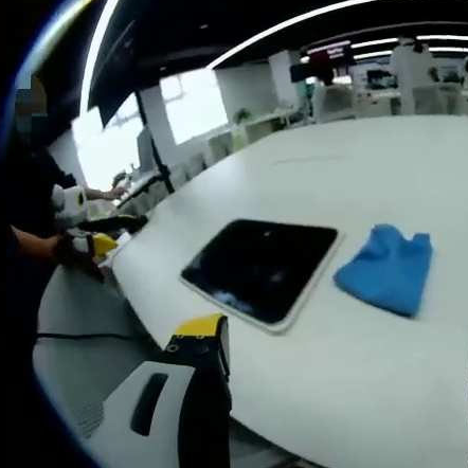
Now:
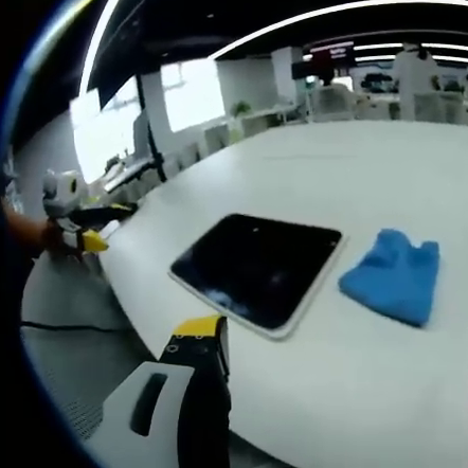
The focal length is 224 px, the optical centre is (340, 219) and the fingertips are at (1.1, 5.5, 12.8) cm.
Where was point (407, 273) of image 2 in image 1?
[399, 265]
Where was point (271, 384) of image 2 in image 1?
[271, 376]
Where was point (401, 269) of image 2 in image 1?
[393, 261]
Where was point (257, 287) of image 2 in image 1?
[259, 286]
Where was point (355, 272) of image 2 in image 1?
[349, 267]
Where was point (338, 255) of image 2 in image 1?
[334, 252]
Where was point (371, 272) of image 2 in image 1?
[364, 266]
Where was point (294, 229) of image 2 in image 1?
[293, 229]
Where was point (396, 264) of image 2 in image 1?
[389, 257]
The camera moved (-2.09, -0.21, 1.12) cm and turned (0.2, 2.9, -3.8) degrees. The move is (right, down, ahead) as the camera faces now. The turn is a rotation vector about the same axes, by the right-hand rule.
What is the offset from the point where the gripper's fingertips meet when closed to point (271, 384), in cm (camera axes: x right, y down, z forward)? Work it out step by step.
In image 1: (271, 376)
Lens distortion: too large to triangulate
Depth ≈ 13.9 cm
Right of the camera ≈ -5.6 cm
Down from the camera ≈ 13.5 cm
From the fingertips = (right, down, depth) - fingertips = (-5.6, 13.5, 13.9) - (1.1, 5.5, 12.8) = (-6.7, 8.0, 1.1) cm
If I closed now, would that point be between the fingertips? no
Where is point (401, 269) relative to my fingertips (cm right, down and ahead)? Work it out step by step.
In image 1: (393, 261)
Lens distortion: small
Without the rotation = (393, 261) rotated by (-0.2, -2.9, 3.8) degrees = (378, 264)
Disparity in x = 378 - 401 = -23 px
Pixels from centre = 378 - 340 = 38 px
Depth = (focal length * move right - pixels from centre * move ahead) / disparity = (224 * (-2.09) - 38 * 1.12) / (-23) = (-468.16 - 42.56) / (-23) = -510.72 / (-23) = 22.2 cm
Right of the camera ≈ 6.3 cm
Down from the camera ≈ 5.2 cm
From the fingertips = (right, down, depth) - fingertips = (6.3, 5.2, 22.2) - (1.1, 5.5, 12.8) = (5.2, -0.3, 9.4) cm
If I closed now, would that point be between the fingertips? no
